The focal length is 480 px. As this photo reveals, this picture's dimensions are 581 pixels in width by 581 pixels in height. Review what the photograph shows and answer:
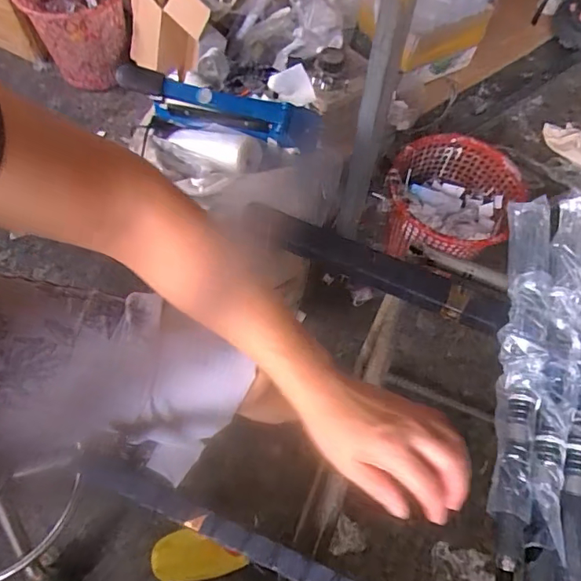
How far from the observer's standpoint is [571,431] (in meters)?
0.48

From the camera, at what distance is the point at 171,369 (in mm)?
526

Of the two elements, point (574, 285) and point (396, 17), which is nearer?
point (574, 285)

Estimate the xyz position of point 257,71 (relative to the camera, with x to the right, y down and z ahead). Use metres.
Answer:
(-0.062, -0.407, 0.905)

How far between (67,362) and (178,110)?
536 mm

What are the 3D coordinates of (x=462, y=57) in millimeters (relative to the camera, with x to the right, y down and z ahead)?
(446, -605, 1265)

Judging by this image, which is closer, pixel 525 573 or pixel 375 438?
pixel 375 438

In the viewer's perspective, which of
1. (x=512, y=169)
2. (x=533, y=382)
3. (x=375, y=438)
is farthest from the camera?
(x=512, y=169)

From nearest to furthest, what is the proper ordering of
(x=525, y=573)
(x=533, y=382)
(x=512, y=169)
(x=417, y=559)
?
1. (x=525, y=573)
2. (x=533, y=382)
3. (x=417, y=559)
4. (x=512, y=169)

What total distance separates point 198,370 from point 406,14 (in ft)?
1.69

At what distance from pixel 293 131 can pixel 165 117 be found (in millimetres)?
242

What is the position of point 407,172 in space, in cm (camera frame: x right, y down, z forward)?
(26.3, -26.5, 108.9)

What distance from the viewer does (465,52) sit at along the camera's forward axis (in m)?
1.25

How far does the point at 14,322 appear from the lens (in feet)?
1.55

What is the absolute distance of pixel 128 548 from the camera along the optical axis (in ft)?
2.85

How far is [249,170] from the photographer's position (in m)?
0.82

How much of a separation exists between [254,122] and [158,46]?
63.6 cm

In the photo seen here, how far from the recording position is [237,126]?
818 millimetres

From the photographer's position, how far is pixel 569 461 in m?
0.47

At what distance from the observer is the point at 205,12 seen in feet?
3.50

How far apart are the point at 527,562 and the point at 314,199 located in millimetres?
592

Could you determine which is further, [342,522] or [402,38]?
[342,522]

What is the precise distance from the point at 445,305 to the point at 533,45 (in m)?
1.18
